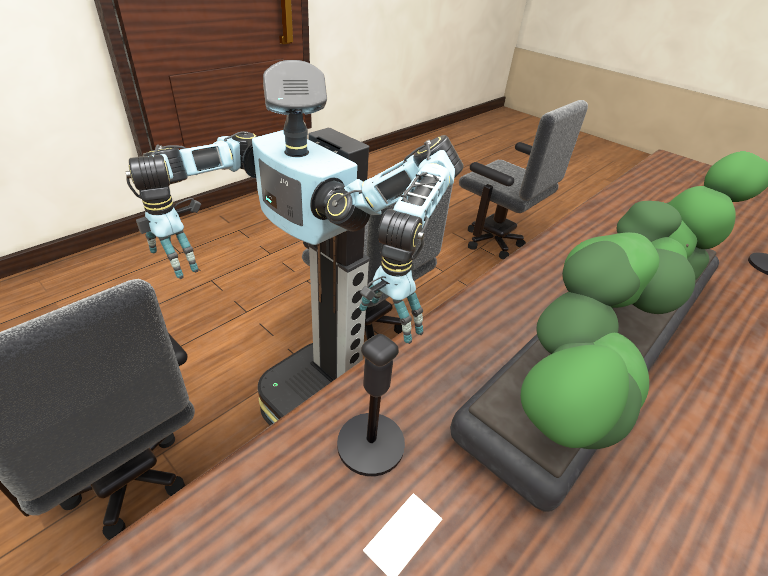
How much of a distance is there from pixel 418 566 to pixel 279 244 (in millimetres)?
2530

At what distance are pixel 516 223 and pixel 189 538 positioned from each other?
9.565 ft

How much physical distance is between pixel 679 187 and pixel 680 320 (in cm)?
146.0

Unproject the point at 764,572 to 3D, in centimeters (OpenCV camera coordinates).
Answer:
(87.0, 65.0, 104.3)

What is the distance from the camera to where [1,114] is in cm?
239.3

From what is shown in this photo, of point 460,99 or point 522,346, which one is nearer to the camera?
point 522,346

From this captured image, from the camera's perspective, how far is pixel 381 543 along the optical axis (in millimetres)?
1029

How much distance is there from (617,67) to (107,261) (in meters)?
5.26

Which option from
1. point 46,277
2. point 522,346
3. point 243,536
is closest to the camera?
point 243,536

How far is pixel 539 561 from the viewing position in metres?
1.03

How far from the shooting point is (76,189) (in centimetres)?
282.5

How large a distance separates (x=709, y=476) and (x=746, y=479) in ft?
0.33

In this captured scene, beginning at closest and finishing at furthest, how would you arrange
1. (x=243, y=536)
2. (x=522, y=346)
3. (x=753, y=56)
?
(x=243, y=536) → (x=522, y=346) → (x=753, y=56)

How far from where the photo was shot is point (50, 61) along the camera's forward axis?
2434 mm

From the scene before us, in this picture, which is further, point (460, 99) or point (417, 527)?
point (460, 99)

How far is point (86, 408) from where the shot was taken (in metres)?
1.22

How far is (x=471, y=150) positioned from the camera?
188.45 inches

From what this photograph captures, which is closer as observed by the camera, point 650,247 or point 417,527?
point 417,527

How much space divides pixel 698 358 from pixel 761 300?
1.857ft

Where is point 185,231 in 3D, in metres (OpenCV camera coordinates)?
(-1.417, -0.403, 3.256)

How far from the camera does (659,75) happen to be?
4.72 m

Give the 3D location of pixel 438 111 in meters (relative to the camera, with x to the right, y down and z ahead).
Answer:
(0.611, -1.978, 5.114)

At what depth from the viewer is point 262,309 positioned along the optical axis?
105.86 inches
